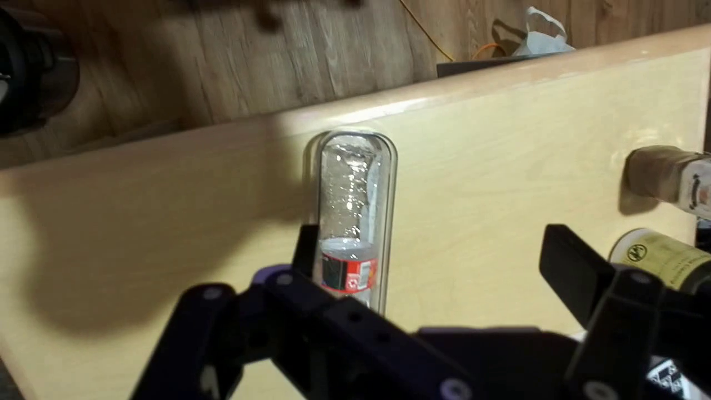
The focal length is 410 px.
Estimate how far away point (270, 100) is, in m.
1.323
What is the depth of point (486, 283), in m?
0.534
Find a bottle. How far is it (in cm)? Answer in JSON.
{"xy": [356, 181], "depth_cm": 40.6}
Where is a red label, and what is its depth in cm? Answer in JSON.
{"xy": [349, 275], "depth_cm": 41.0}
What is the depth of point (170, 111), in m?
1.283
